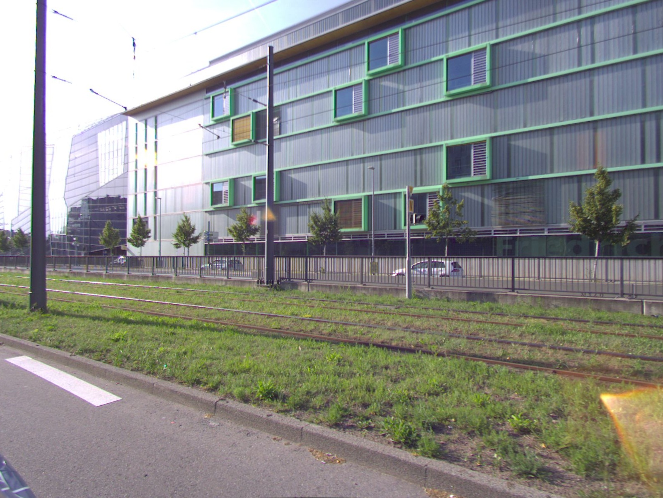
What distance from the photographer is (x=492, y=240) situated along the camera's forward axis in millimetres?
37326

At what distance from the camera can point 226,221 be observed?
50903 mm

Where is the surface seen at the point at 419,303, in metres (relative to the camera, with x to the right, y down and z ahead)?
(2.50, 1.50, 11.99)

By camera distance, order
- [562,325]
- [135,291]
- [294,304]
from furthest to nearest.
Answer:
[135,291] → [294,304] → [562,325]

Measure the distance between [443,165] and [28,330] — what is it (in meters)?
32.3

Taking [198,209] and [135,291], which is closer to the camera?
[135,291]

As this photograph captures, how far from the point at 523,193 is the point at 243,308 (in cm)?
2757

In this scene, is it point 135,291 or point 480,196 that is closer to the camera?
point 135,291

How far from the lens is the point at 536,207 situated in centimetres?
3156

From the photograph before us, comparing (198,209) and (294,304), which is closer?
(294,304)

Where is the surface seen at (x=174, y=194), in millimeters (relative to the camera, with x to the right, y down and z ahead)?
(-22046, -7369, 57104)

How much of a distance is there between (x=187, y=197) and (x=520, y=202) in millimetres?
41313

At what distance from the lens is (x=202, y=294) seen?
15.3 metres

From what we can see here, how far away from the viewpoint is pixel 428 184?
119 ft

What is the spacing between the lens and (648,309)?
10.0 meters

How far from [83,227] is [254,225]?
1648 inches

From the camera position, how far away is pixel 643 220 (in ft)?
92.0

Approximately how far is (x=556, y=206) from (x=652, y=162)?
5.93 metres

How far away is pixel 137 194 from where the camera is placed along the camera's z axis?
6222cm

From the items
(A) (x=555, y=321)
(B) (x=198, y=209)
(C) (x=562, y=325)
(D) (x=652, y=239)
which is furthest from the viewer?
(B) (x=198, y=209)

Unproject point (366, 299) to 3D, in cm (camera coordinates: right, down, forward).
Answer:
(110, 155, 1311)

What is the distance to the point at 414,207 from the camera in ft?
42.9

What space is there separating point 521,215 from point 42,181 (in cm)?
3099
